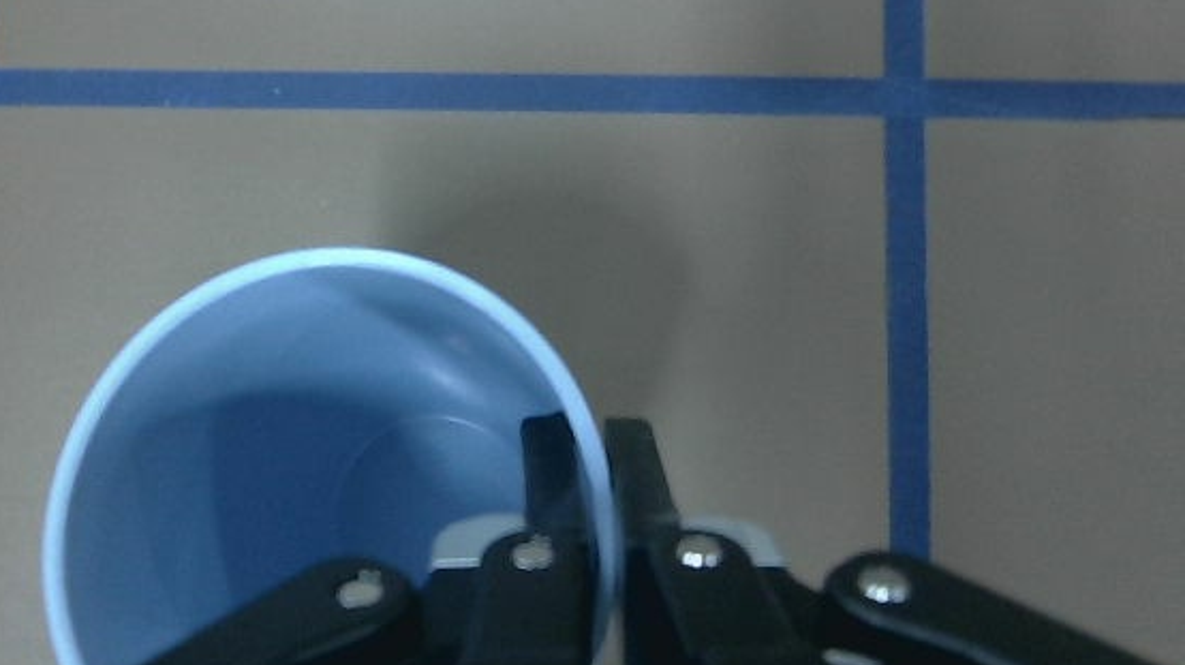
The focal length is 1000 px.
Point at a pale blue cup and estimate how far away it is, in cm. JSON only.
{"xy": [247, 462], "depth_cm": 18.8}
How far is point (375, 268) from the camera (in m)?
0.153
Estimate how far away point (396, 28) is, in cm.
25.5
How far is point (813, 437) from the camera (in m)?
0.245
